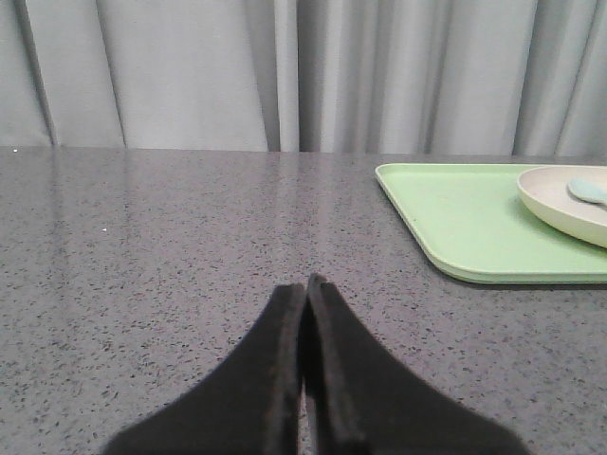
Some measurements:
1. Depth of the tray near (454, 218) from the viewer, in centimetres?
approximately 43.0 centimetres
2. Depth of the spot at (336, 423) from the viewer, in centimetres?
approximately 6.5 centimetres
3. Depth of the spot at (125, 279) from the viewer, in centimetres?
approximately 31.6 centimetres
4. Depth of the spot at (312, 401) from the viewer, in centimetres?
approximately 9.5 centimetres
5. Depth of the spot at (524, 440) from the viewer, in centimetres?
approximately 20.0 centimetres
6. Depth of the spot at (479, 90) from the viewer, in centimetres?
approximately 65.1 centimetres
